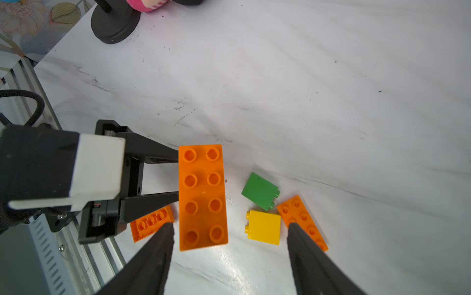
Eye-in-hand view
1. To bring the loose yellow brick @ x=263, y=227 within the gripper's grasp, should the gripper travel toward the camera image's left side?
no
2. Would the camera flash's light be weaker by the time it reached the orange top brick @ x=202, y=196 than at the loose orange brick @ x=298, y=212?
no
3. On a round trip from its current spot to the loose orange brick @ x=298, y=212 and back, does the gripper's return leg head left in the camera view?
yes
